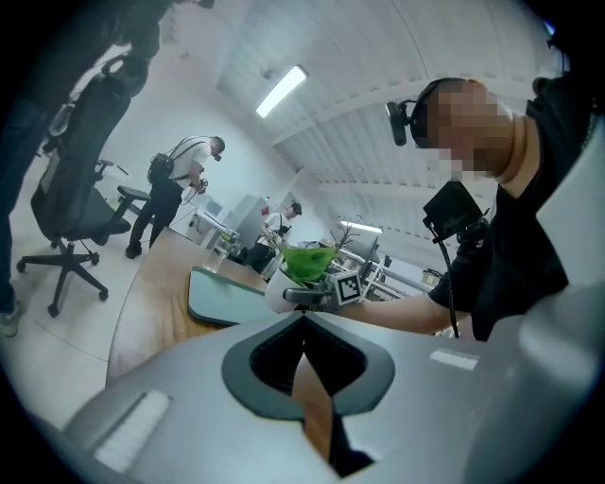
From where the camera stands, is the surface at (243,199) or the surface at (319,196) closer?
the surface at (243,199)
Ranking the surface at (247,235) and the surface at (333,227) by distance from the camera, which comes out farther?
the surface at (333,227)
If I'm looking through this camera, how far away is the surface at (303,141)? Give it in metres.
2.45 m
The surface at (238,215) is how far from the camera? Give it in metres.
2.40 m
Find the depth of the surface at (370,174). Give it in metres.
2.27 m
